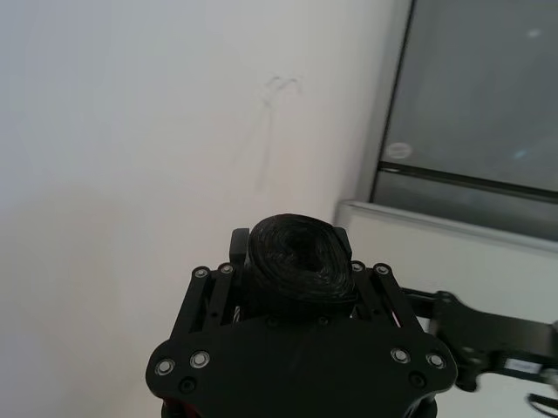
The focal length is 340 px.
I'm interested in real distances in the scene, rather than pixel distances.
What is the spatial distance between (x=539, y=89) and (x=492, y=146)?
19.3 centimetres

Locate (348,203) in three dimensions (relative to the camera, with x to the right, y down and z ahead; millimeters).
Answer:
(201, -20, 988)

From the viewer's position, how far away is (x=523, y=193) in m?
1.059

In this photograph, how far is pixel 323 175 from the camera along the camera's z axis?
0.741 m

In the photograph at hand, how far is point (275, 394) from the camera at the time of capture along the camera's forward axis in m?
0.104

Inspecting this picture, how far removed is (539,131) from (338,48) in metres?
0.772

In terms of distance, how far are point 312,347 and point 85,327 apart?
7.60 inches

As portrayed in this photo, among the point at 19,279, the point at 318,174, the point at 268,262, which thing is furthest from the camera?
the point at 318,174

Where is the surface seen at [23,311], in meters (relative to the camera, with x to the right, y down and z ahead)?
(-0.144, 0.057, 0.192)

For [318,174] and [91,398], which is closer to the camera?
[91,398]

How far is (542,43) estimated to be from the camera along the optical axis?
0.961 m

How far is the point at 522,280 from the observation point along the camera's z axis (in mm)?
877

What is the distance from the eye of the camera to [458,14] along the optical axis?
1.015m

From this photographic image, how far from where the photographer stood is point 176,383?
0.105 meters

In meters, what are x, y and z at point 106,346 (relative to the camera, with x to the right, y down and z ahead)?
(-0.132, 0.105, 0.263)

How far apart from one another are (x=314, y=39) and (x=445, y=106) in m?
0.745

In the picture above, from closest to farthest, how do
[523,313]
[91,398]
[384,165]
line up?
[91,398], [523,313], [384,165]

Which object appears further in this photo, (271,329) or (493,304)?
(493,304)

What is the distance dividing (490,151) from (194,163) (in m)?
1.053

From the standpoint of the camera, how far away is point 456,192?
1120mm

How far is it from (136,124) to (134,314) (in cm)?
15.6

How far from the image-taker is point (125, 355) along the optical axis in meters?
0.287
